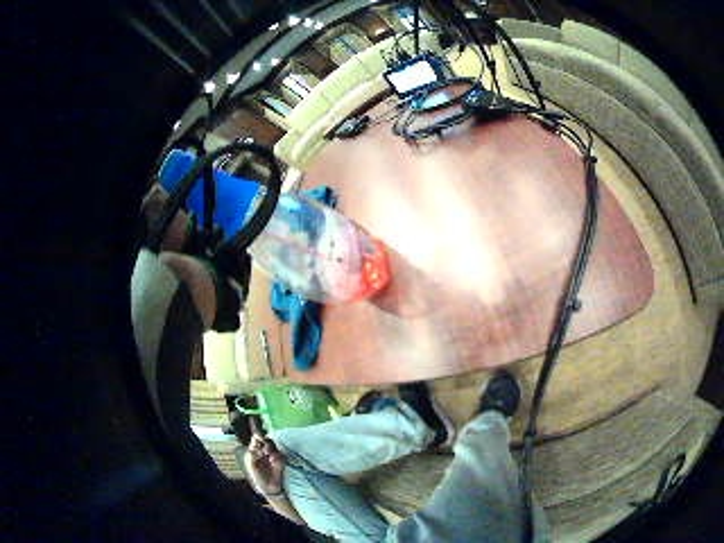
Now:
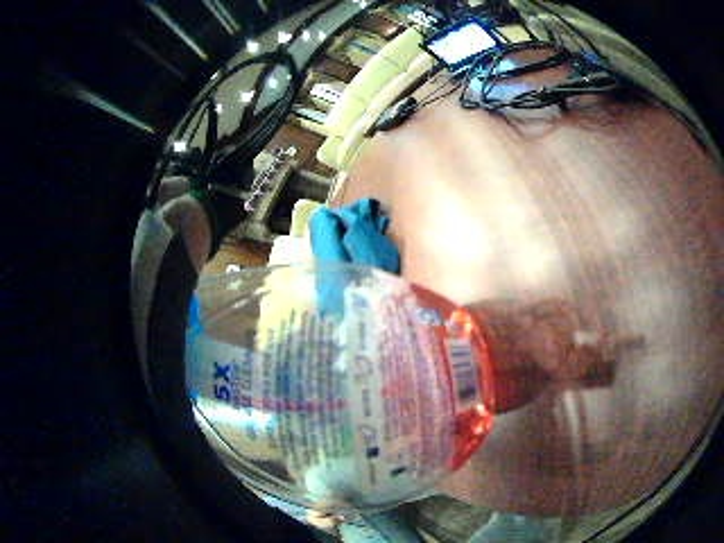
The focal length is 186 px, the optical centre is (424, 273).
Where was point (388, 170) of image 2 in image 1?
[338, 170]
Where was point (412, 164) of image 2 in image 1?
[355, 167]
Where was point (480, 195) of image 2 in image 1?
[387, 185]
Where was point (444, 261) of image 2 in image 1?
[363, 218]
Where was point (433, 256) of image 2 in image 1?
[358, 217]
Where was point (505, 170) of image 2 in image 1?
[402, 172]
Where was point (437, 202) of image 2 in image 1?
[365, 189]
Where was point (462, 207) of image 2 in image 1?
[377, 191]
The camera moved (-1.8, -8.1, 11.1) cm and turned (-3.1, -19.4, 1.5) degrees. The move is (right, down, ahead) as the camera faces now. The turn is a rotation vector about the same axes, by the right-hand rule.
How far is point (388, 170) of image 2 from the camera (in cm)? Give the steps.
Match in image 1: (338, 170)
Lens distortion: too large to triangulate
Estimated depth ≈ 25.8 cm
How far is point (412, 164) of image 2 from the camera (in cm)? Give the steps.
Match in image 1: (355, 167)
Lens distortion: too large to triangulate
Estimated depth ≈ 21.1 cm
